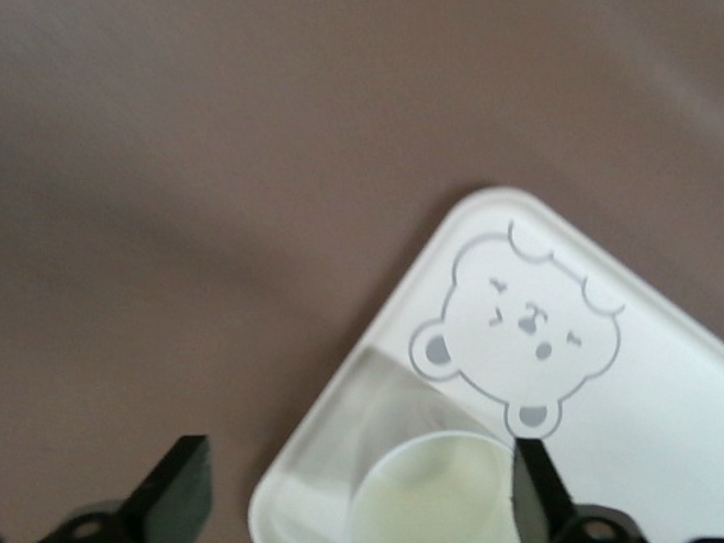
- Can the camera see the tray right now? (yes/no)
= yes
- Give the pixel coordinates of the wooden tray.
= not visible
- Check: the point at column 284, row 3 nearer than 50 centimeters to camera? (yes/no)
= yes
